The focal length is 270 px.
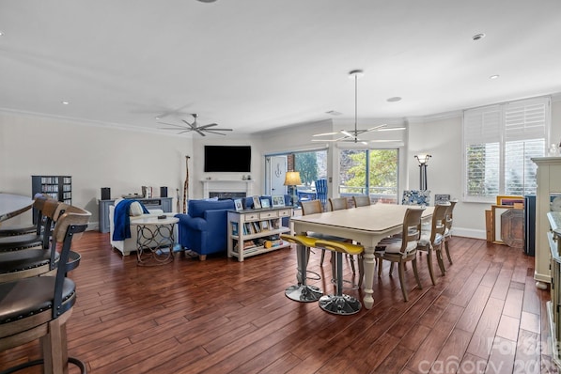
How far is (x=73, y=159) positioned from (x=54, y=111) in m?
1.13

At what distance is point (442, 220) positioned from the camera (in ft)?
10.6

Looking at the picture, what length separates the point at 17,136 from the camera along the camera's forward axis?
562cm

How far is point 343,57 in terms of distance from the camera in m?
3.18

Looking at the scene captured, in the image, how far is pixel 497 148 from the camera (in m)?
5.10

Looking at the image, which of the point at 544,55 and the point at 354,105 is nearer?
the point at 544,55

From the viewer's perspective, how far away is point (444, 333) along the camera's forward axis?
206cm

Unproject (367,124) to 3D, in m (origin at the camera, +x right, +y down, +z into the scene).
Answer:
(2.06, -1.47, 6.36)

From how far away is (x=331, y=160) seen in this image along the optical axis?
253 inches

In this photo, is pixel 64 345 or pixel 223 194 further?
pixel 223 194

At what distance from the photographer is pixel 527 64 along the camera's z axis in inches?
133

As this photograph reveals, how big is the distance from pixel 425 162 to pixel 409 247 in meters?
3.71

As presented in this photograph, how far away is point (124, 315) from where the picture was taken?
2376 millimetres

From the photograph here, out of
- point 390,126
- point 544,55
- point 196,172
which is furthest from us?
point 196,172

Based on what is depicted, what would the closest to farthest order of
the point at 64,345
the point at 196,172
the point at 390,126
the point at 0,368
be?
the point at 64,345, the point at 0,368, the point at 390,126, the point at 196,172

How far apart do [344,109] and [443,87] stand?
5.82ft

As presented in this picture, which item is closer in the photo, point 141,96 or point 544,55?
point 544,55

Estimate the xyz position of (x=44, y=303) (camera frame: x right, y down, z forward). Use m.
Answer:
(-0.96, 0.48, 1.10)

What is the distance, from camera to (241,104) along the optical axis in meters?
5.18

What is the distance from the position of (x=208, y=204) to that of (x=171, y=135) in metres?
4.48

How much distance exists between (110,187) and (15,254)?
227 inches

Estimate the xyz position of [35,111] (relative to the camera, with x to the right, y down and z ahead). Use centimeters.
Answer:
(-496, -153, 556)

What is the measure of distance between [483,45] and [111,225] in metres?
5.62
